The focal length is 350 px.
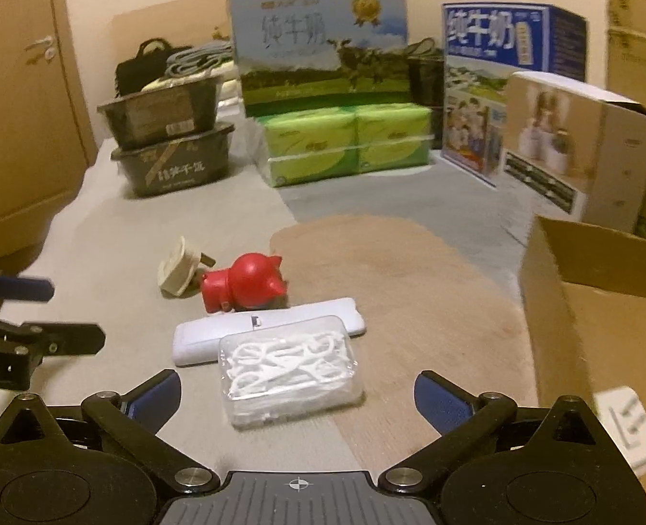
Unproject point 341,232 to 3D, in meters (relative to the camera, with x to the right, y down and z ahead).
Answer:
(0.020, -0.032, 0.382)

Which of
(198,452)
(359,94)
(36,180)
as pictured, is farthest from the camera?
(36,180)

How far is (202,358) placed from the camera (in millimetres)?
238

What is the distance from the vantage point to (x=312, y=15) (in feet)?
1.405

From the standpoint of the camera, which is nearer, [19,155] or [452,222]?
[452,222]

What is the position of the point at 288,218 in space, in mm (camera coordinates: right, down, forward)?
(-40, -50, 414)

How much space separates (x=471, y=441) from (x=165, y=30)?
1658 millimetres

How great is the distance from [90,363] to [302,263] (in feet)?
0.694

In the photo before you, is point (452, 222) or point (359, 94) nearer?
point (452, 222)

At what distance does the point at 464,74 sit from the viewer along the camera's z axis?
1.516 feet

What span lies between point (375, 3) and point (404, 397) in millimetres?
529

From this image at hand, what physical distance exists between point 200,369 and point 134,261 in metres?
0.190

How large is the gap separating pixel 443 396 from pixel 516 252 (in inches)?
11.64

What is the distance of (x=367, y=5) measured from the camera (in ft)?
1.434

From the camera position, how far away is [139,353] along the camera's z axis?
249 mm

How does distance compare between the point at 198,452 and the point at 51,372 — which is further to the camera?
the point at 51,372

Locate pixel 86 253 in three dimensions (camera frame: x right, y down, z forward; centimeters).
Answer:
(-29.7, -1.6, 38.5)

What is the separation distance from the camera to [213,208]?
1.492ft

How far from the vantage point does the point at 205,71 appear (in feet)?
3.226

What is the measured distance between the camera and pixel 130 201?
1.679ft

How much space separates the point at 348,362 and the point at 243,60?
43.5 cm

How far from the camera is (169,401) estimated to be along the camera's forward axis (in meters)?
0.102

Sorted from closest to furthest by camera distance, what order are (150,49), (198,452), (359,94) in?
(198,452), (359,94), (150,49)
